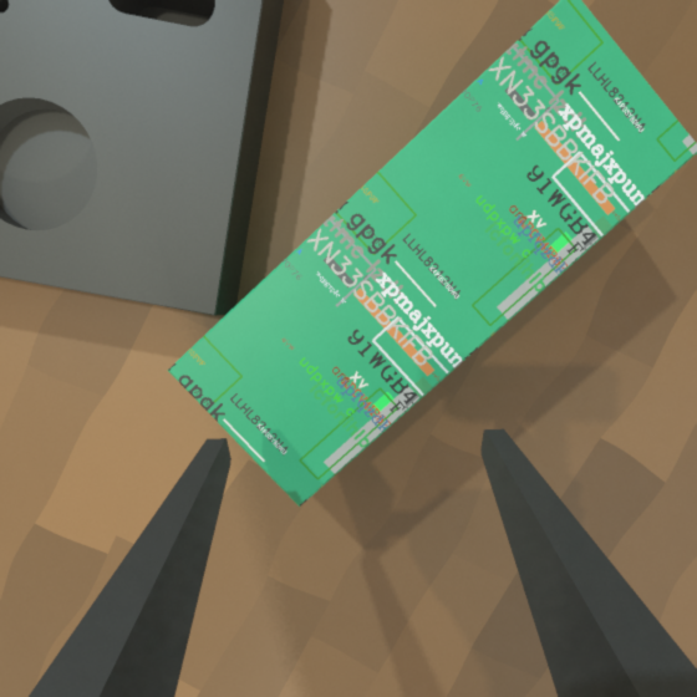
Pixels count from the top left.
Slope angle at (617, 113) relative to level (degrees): 0°
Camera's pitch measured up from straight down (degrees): 5°
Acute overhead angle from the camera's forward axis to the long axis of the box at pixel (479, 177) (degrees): 49°
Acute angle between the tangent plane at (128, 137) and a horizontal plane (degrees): 0°
